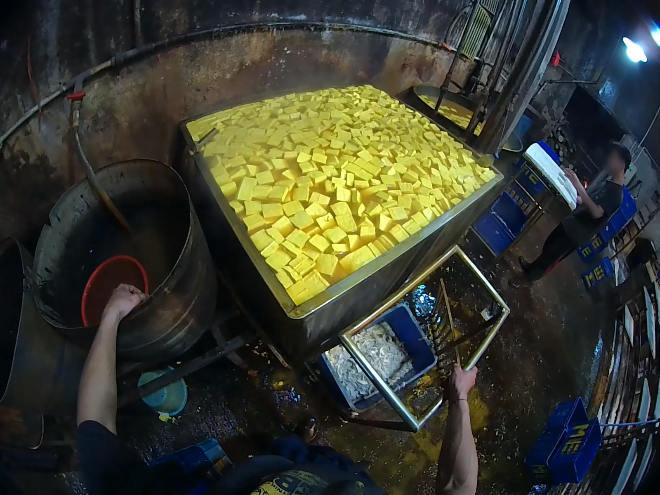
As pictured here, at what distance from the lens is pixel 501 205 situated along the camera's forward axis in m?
1.796

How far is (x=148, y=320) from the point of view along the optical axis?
0.446 meters

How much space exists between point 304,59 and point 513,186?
7.117 feet

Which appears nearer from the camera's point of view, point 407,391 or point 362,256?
point 362,256

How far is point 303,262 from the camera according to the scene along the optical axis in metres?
0.648

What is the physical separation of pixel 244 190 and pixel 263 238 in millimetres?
200

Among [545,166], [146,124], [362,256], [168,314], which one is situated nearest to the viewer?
[168,314]

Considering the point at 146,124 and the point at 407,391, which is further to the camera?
the point at 407,391

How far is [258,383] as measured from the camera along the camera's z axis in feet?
3.918

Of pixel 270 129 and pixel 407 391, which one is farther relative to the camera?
pixel 407 391

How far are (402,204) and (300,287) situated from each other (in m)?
0.451

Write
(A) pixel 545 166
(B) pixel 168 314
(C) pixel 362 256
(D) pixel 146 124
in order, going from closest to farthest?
(B) pixel 168 314
(C) pixel 362 256
(D) pixel 146 124
(A) pixel 545 166

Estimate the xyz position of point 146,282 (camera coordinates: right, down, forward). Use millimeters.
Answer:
(-564, 107, 630)

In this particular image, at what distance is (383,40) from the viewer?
122.2 cm

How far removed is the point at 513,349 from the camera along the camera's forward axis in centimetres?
148.5

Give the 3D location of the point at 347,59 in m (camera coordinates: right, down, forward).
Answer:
(0.110, -1.138, 1.234)

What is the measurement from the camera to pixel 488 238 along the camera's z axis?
5.812 ft

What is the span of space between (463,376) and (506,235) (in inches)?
64.89

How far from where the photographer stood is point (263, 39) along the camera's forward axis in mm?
884

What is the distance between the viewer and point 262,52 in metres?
0.940

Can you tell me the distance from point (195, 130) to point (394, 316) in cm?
128.8

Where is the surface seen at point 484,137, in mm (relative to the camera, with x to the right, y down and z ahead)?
(866, -615, 1135)

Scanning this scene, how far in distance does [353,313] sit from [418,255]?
376mm
